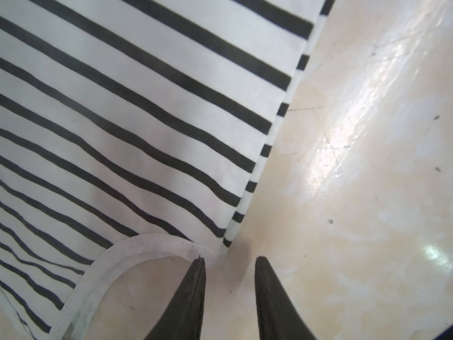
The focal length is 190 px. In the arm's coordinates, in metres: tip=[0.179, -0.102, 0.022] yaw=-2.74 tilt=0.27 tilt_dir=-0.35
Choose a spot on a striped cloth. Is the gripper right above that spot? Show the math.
Striped cloth: at (118, 103)
Where the gripper would land: (231, 248)
Gap right in the picture ≈ -0.058 m
Gap up in the picture ≈ 0.076 m
Picture right, in the arm's axes = (cos(yaw), sin(yaw)) = (cos(-2.74), sin(-2.74)) = (-0.920, -0.391)
Picture up, in the arm's axes = (-sin(yaw), cos(yaw)) = (0.391, -0.920)
Move = gap right · picture right + gap up · picture up = -0.058 · (-0.920, -0.391) + 0.076 · (0.391, -0.920) = (0.083, -0.047) m
New position = tip + move = (0.179, -0.102) + (0.083, -0.047) = (0.262, -0.149) m
Length of the move = √(0.083² + (-0.047)²) = 0.095 m
Lined up (within 0.02 m)? 0.095 ≥ 0.02, so no
